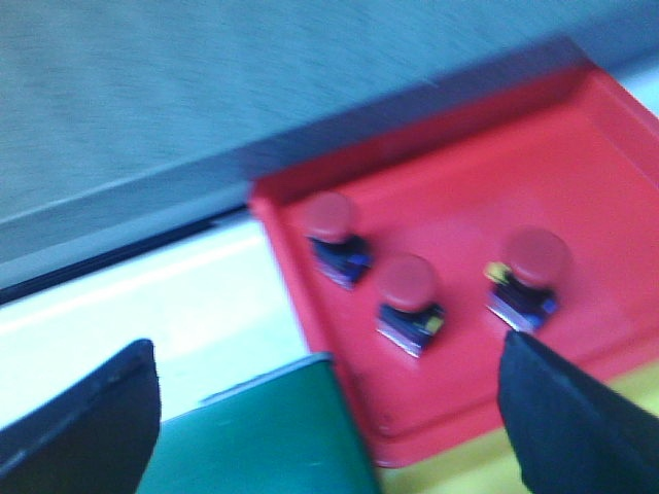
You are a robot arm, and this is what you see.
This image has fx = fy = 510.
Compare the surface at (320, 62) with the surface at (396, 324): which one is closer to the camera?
The surface at (396, 324).

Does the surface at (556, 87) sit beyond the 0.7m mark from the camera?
No.

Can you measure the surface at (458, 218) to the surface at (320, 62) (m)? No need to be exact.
0.17m.

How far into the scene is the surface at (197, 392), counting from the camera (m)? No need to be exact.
0.37m.

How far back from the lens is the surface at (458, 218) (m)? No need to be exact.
0.42m.

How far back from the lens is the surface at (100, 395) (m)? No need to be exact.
0.09m.

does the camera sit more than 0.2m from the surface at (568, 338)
Yes.

